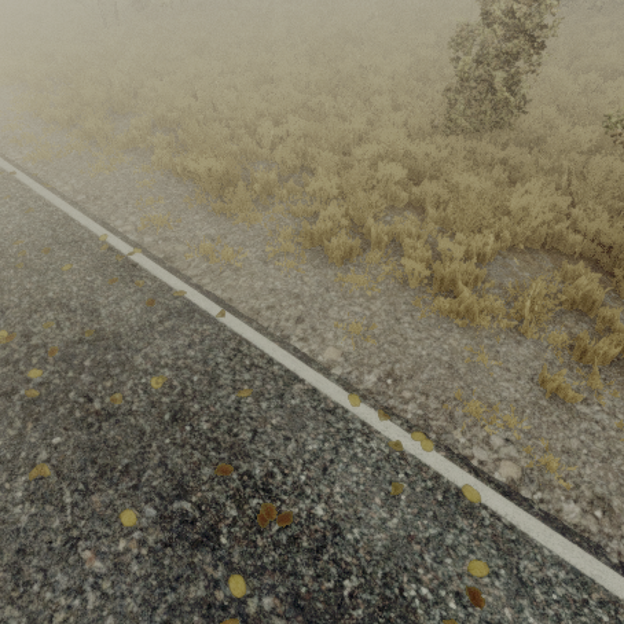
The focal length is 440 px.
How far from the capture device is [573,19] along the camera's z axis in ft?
48.5

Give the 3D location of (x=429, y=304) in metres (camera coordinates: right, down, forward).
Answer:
(1.44, -0.10, 5.59)

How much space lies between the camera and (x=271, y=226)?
677cm

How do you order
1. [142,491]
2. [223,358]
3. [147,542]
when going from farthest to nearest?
[223,358], [142,491], [147,542]

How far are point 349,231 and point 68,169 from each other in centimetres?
570

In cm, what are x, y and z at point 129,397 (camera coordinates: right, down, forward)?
(-182, 85, 429)

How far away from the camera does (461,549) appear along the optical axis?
3.48m

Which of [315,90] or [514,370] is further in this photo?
[315,90]

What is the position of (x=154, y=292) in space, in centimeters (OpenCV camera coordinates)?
(-201, -26, 545)

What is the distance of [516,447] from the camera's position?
14.0 ft

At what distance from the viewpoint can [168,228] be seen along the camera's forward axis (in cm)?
672

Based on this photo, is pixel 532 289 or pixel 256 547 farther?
pixel 532 289

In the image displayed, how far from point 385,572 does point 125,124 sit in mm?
10043

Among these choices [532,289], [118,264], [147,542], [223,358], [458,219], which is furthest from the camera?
[458,219]

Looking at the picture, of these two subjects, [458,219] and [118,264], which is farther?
[458,219]

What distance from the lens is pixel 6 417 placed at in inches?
160

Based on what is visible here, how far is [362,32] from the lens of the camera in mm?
14279

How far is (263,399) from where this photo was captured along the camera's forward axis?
4.36 meters

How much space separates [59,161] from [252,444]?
755cm

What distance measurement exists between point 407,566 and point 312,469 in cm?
99

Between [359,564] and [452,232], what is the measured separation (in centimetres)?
487

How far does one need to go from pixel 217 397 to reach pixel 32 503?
1.75 m

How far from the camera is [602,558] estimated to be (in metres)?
3.53
